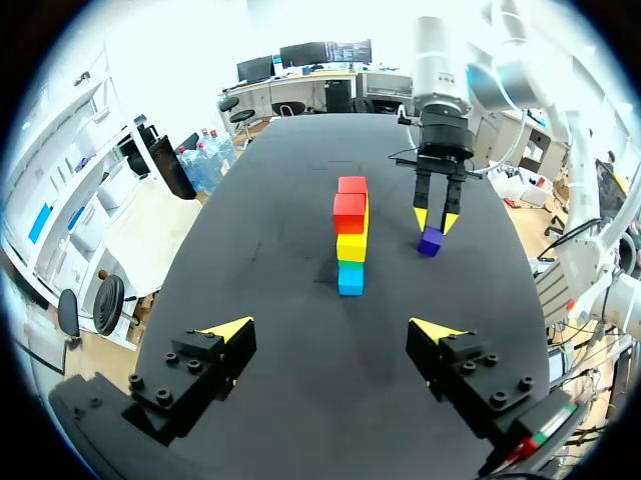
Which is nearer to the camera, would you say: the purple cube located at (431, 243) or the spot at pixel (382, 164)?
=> The purple cube located at (431, 243)
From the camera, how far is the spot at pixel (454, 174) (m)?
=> 0.255 m
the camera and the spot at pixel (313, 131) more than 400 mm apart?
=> Yes
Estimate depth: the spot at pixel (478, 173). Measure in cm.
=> 24.6 cm
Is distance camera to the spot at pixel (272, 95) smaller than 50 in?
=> No
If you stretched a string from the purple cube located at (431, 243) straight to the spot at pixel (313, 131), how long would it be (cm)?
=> 51.0 cm
